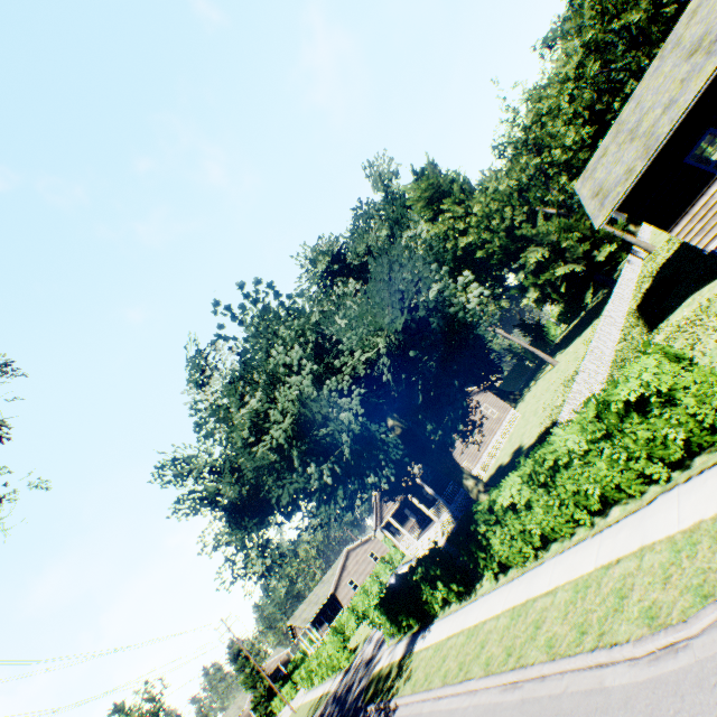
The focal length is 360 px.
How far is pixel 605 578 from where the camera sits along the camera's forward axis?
7.33 metres

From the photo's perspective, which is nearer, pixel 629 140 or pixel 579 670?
pixel 579 670

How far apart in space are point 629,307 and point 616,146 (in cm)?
1362

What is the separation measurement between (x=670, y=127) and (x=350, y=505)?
662 inches

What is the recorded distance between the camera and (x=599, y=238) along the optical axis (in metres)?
33.5

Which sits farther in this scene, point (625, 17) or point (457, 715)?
point (625, 17)

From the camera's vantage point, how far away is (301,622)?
47094 mm

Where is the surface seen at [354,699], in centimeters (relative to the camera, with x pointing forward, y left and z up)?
(1914, 21, -1821)

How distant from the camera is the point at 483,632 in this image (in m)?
10.7

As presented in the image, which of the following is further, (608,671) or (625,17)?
(625,17)

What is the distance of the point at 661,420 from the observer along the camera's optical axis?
7.40m

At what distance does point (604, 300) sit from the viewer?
39.7 metres

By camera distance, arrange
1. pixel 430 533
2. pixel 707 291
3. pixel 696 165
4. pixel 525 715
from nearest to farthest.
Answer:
pixel 525 715
pixel 696 165
pixel 707 291
pixel 430 533

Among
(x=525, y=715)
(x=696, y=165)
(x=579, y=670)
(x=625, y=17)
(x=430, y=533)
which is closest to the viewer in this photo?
(x=579, y=670)

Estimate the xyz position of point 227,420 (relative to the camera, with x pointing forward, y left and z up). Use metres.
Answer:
(12.22, 4.45, -2.12)

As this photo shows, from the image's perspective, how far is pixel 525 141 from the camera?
112ft

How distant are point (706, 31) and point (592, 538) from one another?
53.3 ft

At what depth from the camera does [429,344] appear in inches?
370

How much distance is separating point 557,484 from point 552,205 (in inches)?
1355

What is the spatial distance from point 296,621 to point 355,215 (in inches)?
2443

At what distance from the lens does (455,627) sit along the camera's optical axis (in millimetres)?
12945

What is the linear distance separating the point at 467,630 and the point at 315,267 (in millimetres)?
53531

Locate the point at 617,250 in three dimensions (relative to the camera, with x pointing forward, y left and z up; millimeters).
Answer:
(33781, -24439, 10187)
